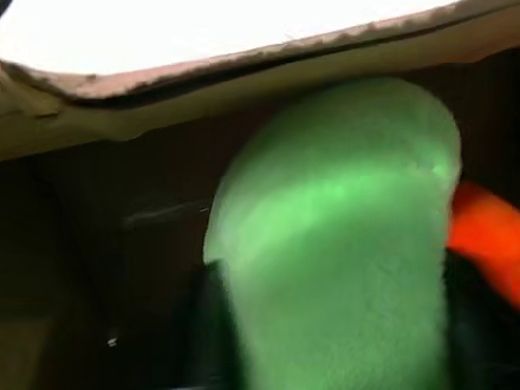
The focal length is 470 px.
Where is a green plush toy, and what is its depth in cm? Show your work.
Pixel: (327, 233)
Endpoints: (225, 277), (442, 285)
Size in the image = √((442 - 225)² + (285 - 277)²) = 217 px
True size ≈ 3.7 cm
Distance from the camera = focal length · true size / size in the image = 470 · 3.7 / 217 = 8.0 cm
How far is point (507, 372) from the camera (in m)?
0.07
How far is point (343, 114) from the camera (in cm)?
7.9
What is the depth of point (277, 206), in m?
0.08
